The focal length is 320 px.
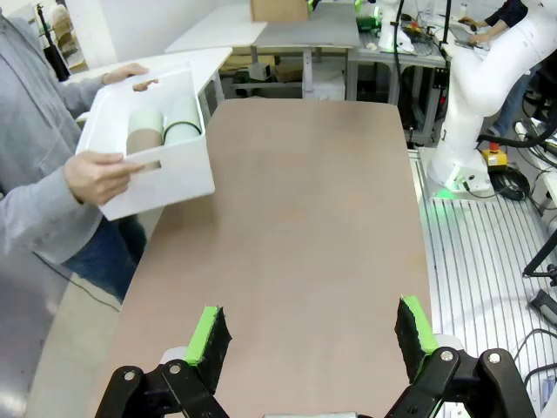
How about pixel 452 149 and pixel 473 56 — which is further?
pixel 452 149

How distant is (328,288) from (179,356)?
492 millimetres

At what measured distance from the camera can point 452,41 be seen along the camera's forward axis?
1.718 metres

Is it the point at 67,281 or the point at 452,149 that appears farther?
the point at 67,281

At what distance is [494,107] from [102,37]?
1.993 metres

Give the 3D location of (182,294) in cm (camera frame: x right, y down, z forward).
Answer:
(-19.0, 15.7, 58.5)

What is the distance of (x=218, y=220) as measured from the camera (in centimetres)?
70.1

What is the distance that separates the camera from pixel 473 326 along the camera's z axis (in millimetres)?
612

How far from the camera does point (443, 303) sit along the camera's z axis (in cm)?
66.3

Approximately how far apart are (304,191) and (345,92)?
1561 millimetres

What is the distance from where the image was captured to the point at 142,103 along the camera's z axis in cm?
67.2

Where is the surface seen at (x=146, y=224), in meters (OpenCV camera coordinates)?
(-0.860, 0.064, 1.919)

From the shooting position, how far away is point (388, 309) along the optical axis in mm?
530

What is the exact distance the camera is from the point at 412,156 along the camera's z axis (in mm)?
1006

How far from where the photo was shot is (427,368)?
80 millimetres

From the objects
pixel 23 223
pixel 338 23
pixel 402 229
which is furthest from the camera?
pixel 338 23

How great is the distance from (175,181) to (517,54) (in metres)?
0.783

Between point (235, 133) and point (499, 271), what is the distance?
0.848 metres

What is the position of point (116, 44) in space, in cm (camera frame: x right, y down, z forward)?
(-99.9, -103.4, 155.1)

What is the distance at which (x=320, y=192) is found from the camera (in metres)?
0.730

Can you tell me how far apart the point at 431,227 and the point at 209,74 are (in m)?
1.063

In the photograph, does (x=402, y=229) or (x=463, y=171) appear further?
(x=463, y=171)

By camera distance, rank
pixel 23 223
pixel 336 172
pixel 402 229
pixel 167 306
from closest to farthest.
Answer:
pixel 23 223 < pixel 167 306 < pixel 402 229 < pixel 336 172
